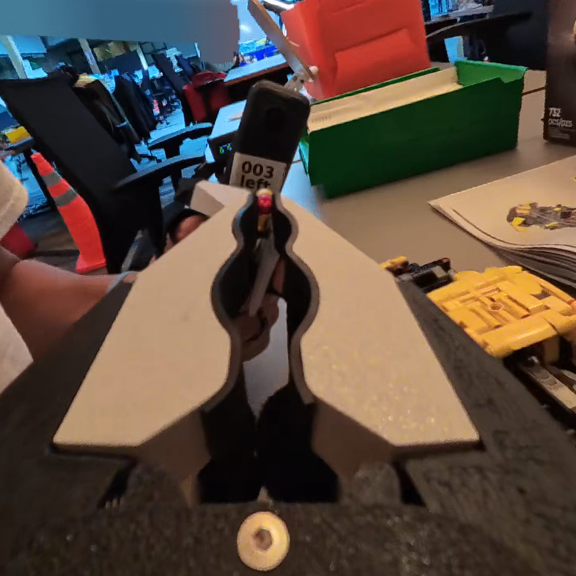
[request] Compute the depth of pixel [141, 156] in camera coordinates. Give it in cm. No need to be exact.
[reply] 350 cm.
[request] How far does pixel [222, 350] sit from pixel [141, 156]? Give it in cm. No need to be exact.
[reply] 381 cm.
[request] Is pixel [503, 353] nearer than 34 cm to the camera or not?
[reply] Yes.
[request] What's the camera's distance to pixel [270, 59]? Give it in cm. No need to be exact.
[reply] 313 cm.
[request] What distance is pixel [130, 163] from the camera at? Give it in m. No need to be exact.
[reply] 1.45 m.
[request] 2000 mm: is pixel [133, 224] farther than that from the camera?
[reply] No.
